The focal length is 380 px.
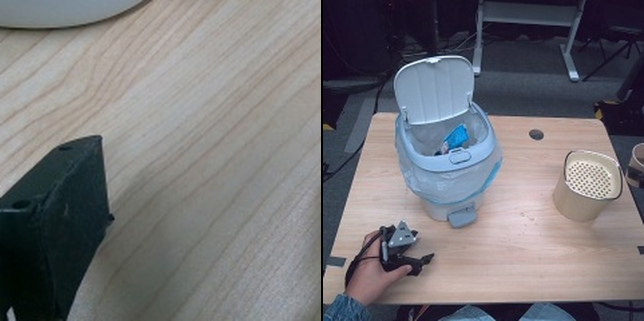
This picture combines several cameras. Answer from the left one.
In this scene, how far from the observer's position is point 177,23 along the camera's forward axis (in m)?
0.14

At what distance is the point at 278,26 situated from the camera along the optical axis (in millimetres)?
132

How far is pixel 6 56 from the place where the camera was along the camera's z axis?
0.450 feet

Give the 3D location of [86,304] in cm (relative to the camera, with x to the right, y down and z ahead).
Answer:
(-1.8, 3.6, 9.6)

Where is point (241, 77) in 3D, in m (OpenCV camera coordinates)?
(0.027, -0.028, 0.123)

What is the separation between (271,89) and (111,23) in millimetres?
62

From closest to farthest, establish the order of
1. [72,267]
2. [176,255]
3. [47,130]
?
[72,267]
[176,255]
[47,130]

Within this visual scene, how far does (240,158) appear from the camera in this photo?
110 millimetres

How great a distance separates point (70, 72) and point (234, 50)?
5.6cm

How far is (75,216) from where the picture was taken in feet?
0.26

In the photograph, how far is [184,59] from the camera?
12.9cm

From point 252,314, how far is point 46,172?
59 mm

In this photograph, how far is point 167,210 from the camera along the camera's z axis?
10.5 cm

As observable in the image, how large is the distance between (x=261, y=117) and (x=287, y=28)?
0.129ft

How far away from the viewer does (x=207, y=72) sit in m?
0.13

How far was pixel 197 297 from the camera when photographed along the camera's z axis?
0.09 meters

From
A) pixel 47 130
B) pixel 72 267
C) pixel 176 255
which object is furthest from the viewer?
pixel 47 130

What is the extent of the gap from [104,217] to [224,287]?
1.43 inches

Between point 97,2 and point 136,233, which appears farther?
point 97,2

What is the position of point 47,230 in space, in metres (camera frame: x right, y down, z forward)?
(-0.019, 0.012, 0.069)

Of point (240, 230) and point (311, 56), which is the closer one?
point (240, 230)

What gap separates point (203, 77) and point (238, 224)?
51mm
